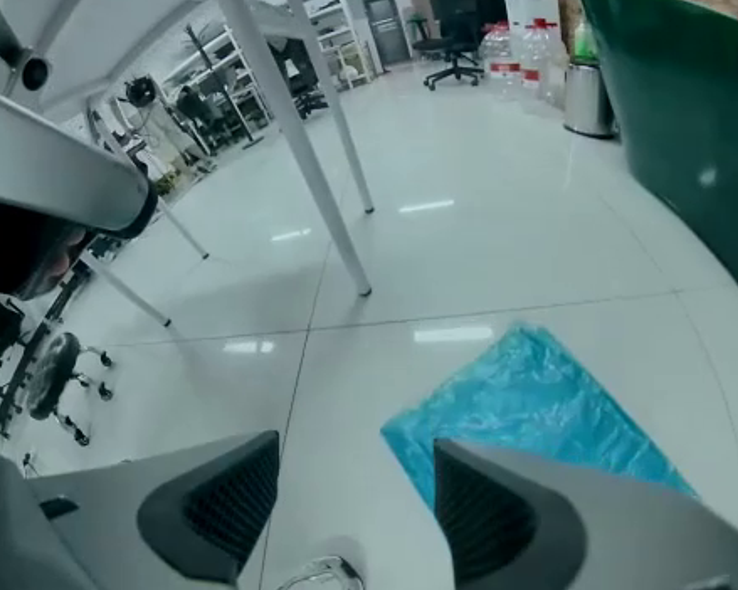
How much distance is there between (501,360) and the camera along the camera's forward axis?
1.167 feet

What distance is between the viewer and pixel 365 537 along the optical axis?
24.8cm

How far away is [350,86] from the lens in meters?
3.46

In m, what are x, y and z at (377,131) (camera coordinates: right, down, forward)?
(0.054, -0.925, 1.304)

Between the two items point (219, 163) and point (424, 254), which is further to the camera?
point (219, 163)

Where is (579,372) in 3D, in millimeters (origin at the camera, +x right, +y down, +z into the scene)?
(313, 108, 301)

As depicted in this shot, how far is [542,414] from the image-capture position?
0.936 feet

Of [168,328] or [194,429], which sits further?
[168,328]

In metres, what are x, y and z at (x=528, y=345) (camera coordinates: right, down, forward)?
(0.253, 0.076, 0.356)

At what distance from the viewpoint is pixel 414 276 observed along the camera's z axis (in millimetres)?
525

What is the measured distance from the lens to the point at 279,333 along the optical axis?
52.0cm

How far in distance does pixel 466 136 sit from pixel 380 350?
3.377ft

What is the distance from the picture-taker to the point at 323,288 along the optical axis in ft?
1.89

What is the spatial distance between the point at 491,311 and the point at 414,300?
0.14m

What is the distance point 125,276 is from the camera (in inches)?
48.10

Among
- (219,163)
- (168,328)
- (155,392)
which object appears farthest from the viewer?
(219,163)

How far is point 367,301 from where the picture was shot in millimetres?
514

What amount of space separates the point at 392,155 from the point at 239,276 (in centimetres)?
78.0

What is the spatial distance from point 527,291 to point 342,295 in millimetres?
372

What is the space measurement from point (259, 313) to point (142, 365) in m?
0.47

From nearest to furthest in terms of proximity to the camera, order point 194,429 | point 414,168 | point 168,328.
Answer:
point 194,429 → point 168,328 → point 414,168

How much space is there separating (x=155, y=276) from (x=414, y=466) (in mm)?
1333

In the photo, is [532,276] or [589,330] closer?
[589,330]
